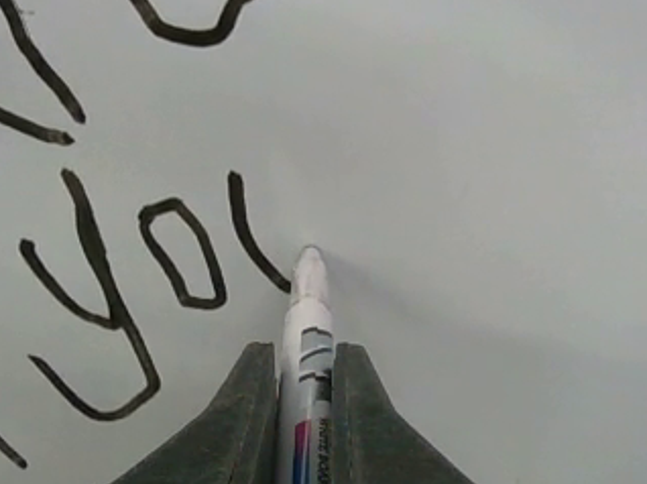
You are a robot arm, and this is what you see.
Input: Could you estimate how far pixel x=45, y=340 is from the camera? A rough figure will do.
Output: 20 centimeters
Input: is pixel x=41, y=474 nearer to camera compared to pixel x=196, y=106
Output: no
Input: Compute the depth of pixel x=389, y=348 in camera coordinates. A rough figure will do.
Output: 21 centimeters
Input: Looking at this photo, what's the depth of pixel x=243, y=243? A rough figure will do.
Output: 19 centimeters
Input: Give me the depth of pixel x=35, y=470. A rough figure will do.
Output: 22 centimeters
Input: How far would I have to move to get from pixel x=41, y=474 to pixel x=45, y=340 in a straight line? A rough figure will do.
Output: 4 centimeters
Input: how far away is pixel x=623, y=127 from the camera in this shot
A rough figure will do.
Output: 18 centimeters
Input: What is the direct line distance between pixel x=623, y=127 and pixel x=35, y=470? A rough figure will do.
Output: 17 centimeters
